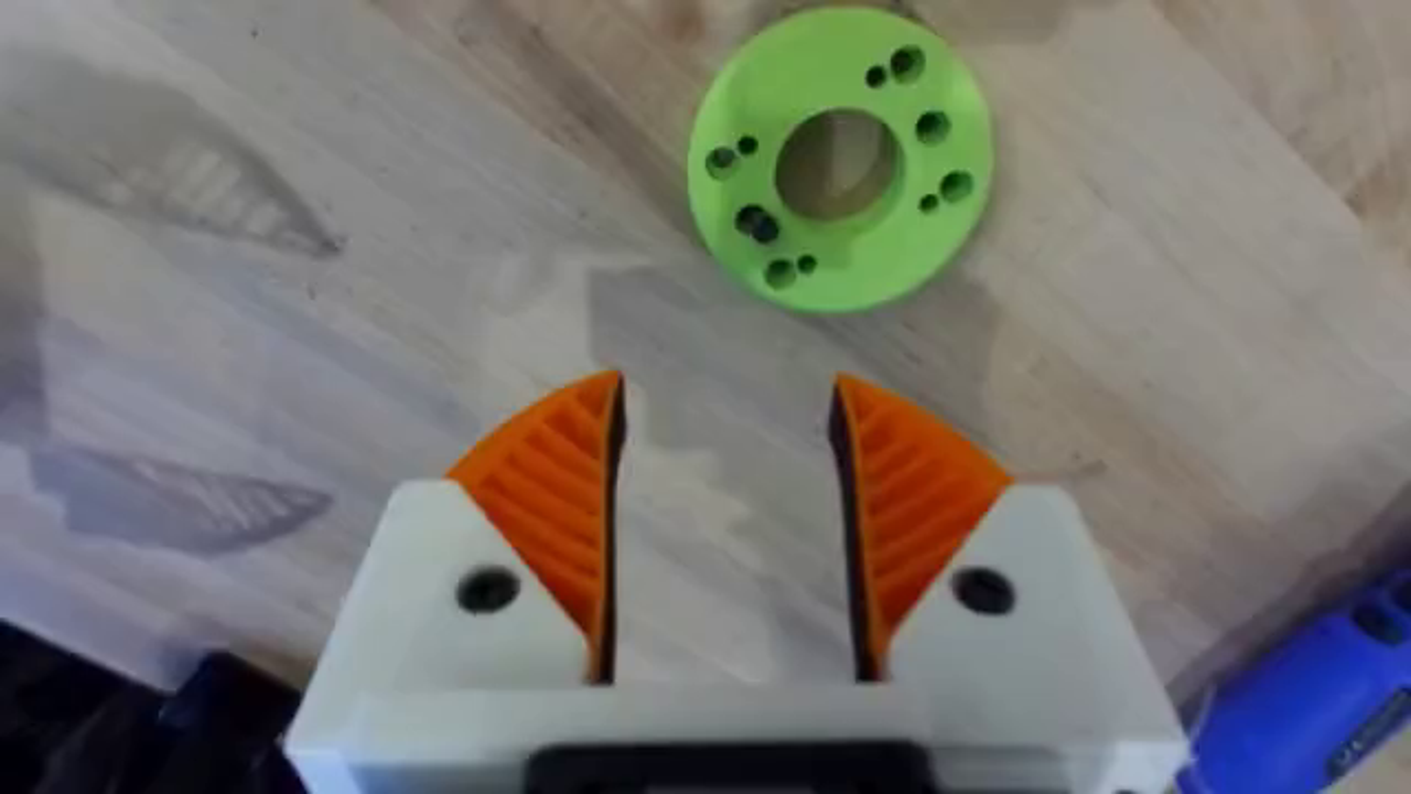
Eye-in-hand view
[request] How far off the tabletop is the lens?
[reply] The camera is at 25.9 centimetres.
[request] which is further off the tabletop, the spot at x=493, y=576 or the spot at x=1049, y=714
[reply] It's the spot at x=1049, y=714.
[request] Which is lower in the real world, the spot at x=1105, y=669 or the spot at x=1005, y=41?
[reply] It's the spot at x=1005, y=41.
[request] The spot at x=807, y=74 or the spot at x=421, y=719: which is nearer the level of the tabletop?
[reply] The spot at x=807, y=74 is lower.
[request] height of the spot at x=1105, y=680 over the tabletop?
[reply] Its height is 19.0 centimetres.
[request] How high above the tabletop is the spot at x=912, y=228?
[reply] Its height is 2.0 centimetres.
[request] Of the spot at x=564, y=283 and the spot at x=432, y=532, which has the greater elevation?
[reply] It's the spot at x=432, y=532.
